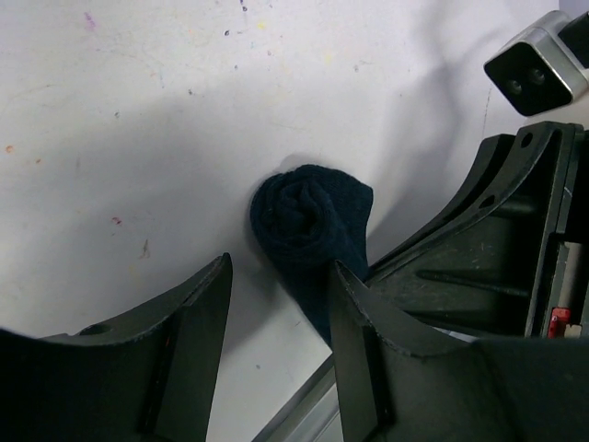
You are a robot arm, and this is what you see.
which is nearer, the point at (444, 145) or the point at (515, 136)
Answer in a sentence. The point at (515, 136) is nearer the lens.
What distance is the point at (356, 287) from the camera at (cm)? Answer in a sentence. I'd estimate 10.8 centimeters.
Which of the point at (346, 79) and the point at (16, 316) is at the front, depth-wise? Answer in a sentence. It looks like the point at (16, 316) is nearer.
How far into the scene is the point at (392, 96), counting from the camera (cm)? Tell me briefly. Looks like 22.3 centimeters.
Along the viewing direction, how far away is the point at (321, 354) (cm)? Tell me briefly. Roughly 20.2 centimeters.
